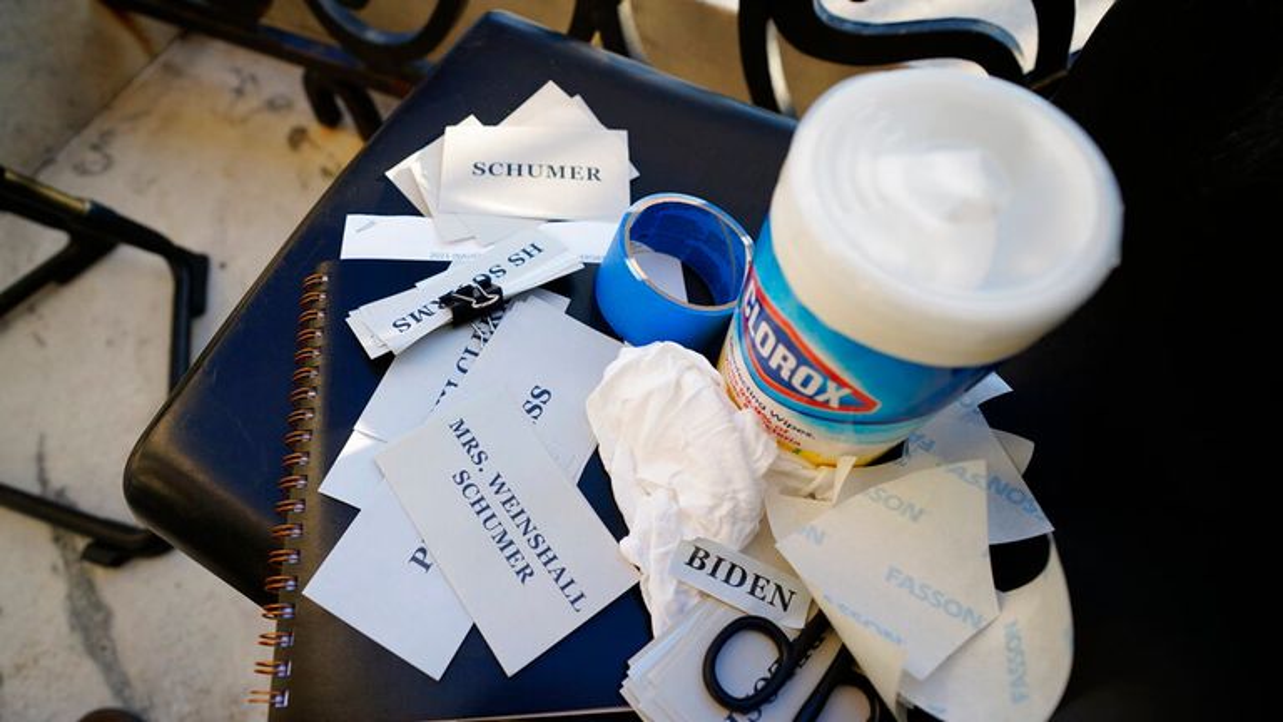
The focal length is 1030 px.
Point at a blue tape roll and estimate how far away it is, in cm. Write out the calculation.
Position in the image: (694, 251)
Endpoints: (622, 336), (720, 209)
Span in the image = sqrt((720 - 622)^2 + (336 - 209)^2) = 160 px
Physical span ≈ 7.9 cm
Depth = focal length * physical span / span in the image = 1030 * 7.9 / 160 = 50.9 cm
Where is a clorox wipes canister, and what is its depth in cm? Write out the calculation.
Position in the image: (912, 256)
Endpoints: (759, 413), (1056, 109)
Span in the image = sqrt((1056 - 759)^2 + (413 - 109)^2) = 425 px
Physical span ≈ 13.8 cm
Depth = focal length * physical span / span in the image = 1030 * 13.8 / 425 = 33.4 cm
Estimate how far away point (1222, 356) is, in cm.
35.0
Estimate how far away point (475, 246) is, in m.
0.56
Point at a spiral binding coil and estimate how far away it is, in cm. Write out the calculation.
Position in the image: (293, 493)
Endpoints: (269, 704), (316, 273)
Span in the image = sqrt((316 - 269)^2 + (704 - 273)^2) = 434 px
Physical span ≈ 20.8 cm
Depth = focal length * physical span / span in the image = 1030 * 20.8 / 434 = 49.4 cm
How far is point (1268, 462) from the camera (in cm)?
32.5
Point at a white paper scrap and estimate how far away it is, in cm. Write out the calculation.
Position in the image: (507, 525)
Endpoints: (433, 418), (573, 629)
Span in the image = sqrt((573 - 433)^2 + (629 - 418)^2) = 253 px
Physical span ≈ 11.7 cm
Depth = focal length * physical span / span in the image = 1030 * 11.7 / 253 = 47.6 cm
